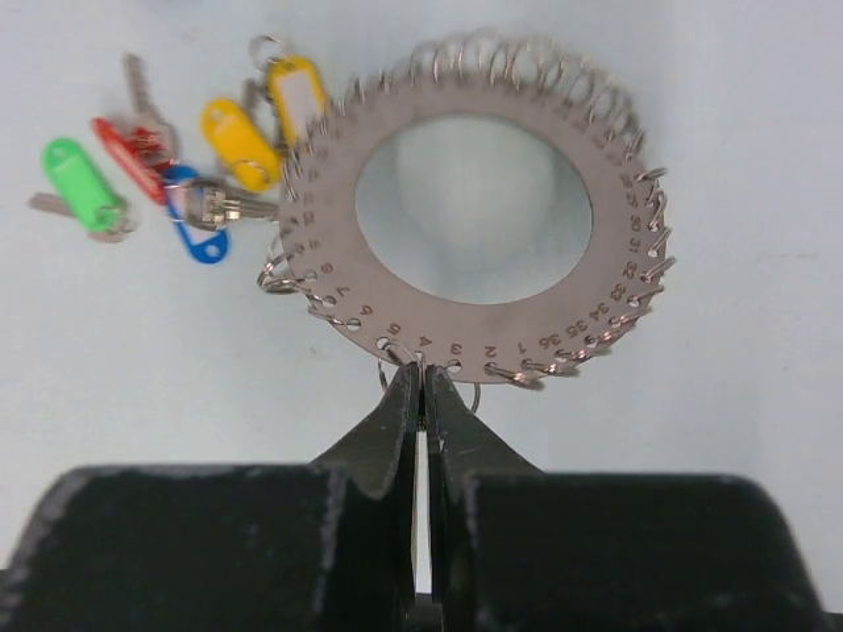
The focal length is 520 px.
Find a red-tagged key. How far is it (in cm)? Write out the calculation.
Position in the image: (127, 157)
Edges: (93, 119), (165, 198)
Apparent span = √((165 − 93)² + (198 − 119)²) = 107 px
True span ≈ 4.7 cm
Distance from the camera = focal length × true span ÷ apparent span = 520 × 4.7 ÷ 107 = 22.8 cm
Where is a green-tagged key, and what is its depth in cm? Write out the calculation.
Position in the image: (81, 184)
Edges: (50, 144), (113, 228)
Apparent span = √((113 − 50)² + (228 − 144)²) = 105 px
True span ≈ 5.0 cm
Distance from the camera = focal length × true span ÷ apparent span = 520 × 5.0 ÷ 105 = 24.8 cm
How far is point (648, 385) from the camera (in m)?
0.24
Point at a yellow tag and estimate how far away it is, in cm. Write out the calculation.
Position in the image: (294, 82)
Edges: (286, 56), (307, 123)
Apparent span = √((307 − 286)² + (123 − 56)²) = 70 px
True span ≈ 3.0 cm
Distance from the camera = focal length × true span ÷ apparent span = 520 × 3.0 ÷ 70 = 22.3 cm
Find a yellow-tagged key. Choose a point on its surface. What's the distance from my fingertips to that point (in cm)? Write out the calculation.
Where the fingertips would meet: pixel (423, 377), depth ≈ 14.9 cm
Yellow-tagged key: pixel (232, 134), depth ≈ 23.0 cm
Ahead = object depth − fingertip depth = 23.0 − 14.9 = 8.1 cm
Right of the fingertips ≈ -8.6 cm
Down from the fingertips ≈ -10.0 cm
Straight-line distance = √(ahead² + right² + down²) = √(8.1² + (-8.6)² + (-10.0)²) = 15.5 cm
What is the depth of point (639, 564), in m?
0.03
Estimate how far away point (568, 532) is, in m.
0.03
